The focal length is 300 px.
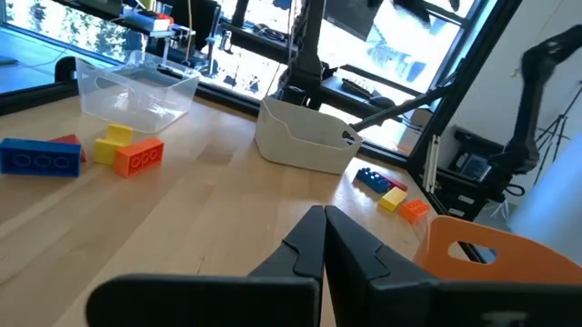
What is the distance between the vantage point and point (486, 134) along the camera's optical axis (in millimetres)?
3439

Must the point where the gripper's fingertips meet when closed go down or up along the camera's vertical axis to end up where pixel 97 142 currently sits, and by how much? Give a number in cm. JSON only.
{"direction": "up", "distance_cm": 5.0}

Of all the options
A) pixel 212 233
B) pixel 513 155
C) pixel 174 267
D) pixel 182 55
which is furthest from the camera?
pixel 182 55

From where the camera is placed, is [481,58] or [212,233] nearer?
[212,233]

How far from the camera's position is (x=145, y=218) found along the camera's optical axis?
0.319 metres

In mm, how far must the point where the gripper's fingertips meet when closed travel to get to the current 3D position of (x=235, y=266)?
223

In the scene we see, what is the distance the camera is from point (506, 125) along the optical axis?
3.357m

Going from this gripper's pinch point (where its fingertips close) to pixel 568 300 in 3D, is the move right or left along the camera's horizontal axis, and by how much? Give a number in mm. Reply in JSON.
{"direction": "right", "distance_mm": 22}

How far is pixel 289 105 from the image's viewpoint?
0.663 metres

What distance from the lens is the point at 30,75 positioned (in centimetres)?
229.5

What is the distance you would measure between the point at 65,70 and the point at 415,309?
71.0 centimetres

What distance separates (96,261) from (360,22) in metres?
1.328

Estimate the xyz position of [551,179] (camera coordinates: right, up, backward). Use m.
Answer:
(2.735, -0.140, -3.082)

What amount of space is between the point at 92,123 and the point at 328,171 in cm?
42.1

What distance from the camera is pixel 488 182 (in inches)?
32.43

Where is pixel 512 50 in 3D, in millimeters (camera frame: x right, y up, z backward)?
(2320, 1230, -3081)

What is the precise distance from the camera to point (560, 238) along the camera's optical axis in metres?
2.684

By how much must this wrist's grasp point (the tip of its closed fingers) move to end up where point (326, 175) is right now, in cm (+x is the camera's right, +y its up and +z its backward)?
(5.6, 0.0, -48.0)

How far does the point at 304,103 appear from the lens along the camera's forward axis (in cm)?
74.4

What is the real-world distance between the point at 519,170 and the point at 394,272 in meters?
0.921

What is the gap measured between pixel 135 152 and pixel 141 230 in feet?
0.396

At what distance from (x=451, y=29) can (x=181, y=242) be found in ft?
12.832

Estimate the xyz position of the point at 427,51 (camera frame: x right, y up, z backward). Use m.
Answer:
(1.577, 1.352, -3.430)

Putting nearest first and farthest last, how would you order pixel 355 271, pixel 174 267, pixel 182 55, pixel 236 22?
1. pixel 355 271
2. pixel 174 267
3. pixel 236 22
4. pixel 182 55

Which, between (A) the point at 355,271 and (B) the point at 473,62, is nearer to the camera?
(A) the point at 355,271

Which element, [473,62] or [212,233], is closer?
[212,233]

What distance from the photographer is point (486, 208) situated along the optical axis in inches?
33.98
